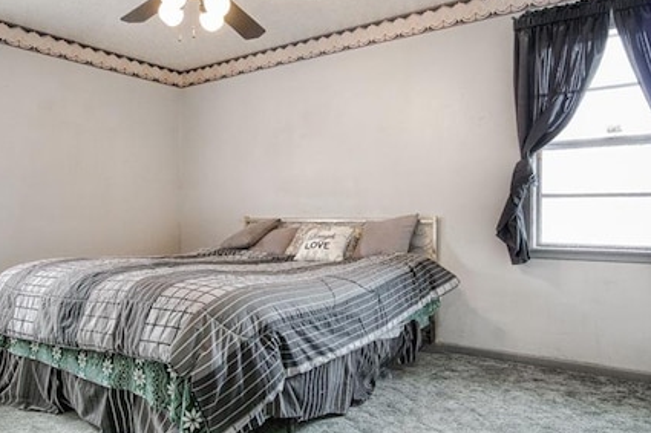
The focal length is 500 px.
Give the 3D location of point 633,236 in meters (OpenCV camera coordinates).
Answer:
(1.93, 0.13, 3.15)

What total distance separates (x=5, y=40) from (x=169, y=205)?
6.73ft

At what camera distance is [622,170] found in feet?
10.5

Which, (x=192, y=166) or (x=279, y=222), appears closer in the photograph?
(x=279, y=222)

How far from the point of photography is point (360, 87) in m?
4.20

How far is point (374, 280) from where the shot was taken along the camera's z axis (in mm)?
2810

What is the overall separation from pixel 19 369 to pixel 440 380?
2375mm

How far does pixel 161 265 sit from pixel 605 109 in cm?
293

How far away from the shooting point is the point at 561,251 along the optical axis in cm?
329

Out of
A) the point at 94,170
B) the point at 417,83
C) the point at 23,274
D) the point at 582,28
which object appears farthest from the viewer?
the point at 94,170

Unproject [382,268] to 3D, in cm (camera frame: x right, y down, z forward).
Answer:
(35, 32, 307)

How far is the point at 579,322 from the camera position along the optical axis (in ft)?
10.6

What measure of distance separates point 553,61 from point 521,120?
0.41 meters

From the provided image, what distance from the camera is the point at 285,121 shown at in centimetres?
465

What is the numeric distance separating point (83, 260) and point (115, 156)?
7.32 ft

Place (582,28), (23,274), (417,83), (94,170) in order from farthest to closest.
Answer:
1. (94,170)
2. (417,83)
3. (582,28)
4. (23,274)

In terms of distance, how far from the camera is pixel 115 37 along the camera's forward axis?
4.38 m

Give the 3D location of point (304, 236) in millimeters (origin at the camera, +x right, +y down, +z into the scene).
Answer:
(-171, 159, 3930)

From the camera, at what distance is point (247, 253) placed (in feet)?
12.9

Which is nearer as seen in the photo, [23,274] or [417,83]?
[23,274]

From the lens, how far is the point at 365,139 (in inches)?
164

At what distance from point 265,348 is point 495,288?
2.14 meters

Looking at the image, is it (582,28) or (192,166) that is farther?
(192,166)
